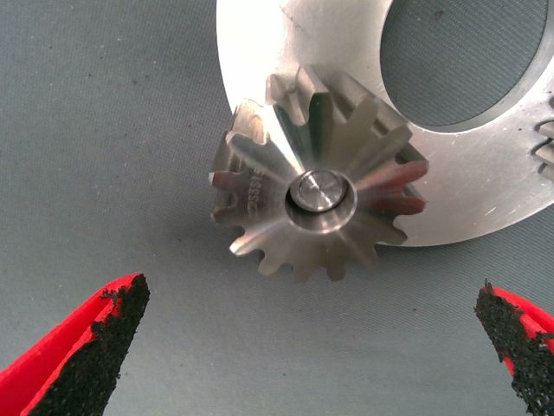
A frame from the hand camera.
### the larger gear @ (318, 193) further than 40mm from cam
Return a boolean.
true

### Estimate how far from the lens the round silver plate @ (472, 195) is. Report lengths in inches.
About 4.6in.

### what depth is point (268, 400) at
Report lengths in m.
Around 0.186m.

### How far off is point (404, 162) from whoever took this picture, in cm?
Its depth is about 7.7cm.

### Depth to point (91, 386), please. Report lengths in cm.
Its depth is about 7.0cm.

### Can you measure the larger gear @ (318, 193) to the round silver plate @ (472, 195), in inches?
It's about 2.6in.

